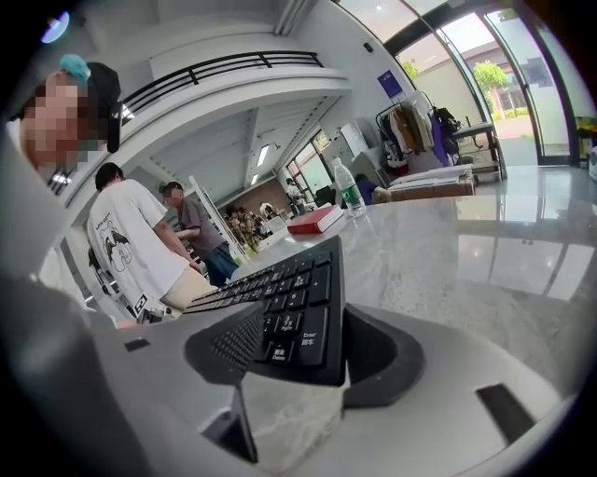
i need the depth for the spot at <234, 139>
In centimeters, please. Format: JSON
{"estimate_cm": 301.9}

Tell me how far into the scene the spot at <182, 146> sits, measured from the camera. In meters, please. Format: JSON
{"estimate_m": 2.051}

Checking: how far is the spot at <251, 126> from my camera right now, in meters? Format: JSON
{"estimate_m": 2.820}

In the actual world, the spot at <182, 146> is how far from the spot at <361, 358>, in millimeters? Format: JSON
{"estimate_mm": 3631}

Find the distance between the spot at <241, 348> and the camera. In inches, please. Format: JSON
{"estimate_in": 3.1}

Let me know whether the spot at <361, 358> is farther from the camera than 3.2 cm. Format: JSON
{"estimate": true}

